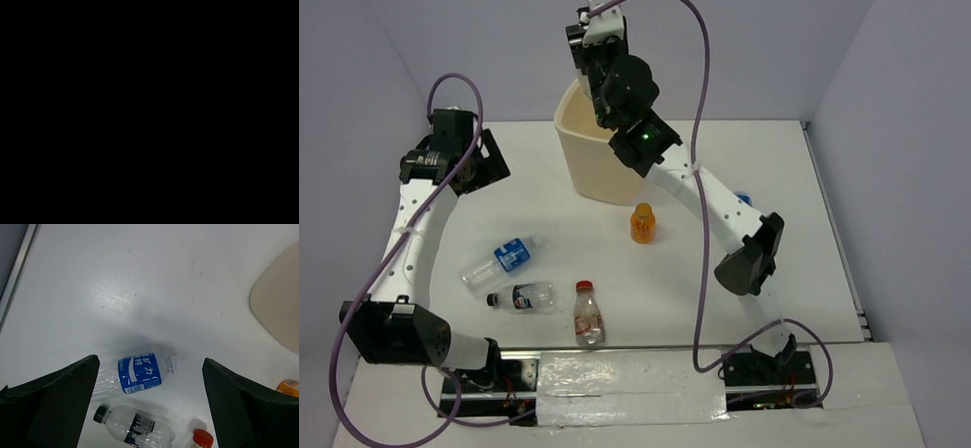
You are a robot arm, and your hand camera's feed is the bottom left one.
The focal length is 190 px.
end effector advance needed to reach the blue-labelled bottle at x=138, y=373 (mm): 77
the red-capped bottle at x=202, y=438 approach depth from fingertips (mm): 9
the black-capped bottle at x=134, y=428 offset from the fingertips along pointing direction (mm): 13
the blue-labelled bottle at x=138, y=373 left/right from fingers (mm; use signs: + is right): -26
the red-capped bottle at x=202, y=438 L-R distance from jaws (mm; use signs: + is right): 96
